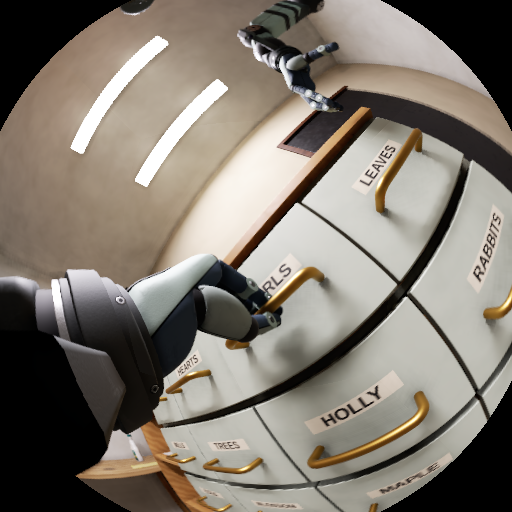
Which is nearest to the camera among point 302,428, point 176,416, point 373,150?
point 302,428

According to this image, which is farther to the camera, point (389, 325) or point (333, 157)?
point (333, 157)

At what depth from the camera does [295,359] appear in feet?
0.454

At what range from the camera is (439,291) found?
81 millimetres

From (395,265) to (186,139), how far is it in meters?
1.453

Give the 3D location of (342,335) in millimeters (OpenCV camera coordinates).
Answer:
(73, 67, 121)

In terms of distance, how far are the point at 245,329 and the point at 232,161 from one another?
1390 millimetres

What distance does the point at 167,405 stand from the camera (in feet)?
0.794

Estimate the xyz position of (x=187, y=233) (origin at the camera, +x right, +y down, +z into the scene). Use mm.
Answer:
(-543, -178, 1278)

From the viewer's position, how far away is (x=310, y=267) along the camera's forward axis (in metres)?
0.130

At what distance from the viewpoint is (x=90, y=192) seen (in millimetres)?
838

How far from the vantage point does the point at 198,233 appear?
116.2 cm

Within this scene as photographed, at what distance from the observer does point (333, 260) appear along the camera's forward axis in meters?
0.147

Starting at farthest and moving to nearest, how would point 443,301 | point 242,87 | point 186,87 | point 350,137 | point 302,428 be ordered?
1. point 242,87
2. point 186,87
3. point 350,137
4. point 302,428
5. point 443,301

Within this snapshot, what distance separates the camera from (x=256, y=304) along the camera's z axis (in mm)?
141

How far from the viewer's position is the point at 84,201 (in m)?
0.839

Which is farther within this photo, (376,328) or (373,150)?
(373,150)

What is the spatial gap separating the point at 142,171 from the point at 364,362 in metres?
1.478

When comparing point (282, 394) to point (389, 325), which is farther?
point (282, 394)

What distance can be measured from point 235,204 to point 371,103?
1.131m

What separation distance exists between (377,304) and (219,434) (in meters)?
0.279

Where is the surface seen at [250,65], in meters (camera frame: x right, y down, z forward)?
(-0.045, -1.550, 0.768)

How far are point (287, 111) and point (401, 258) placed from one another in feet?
4.887
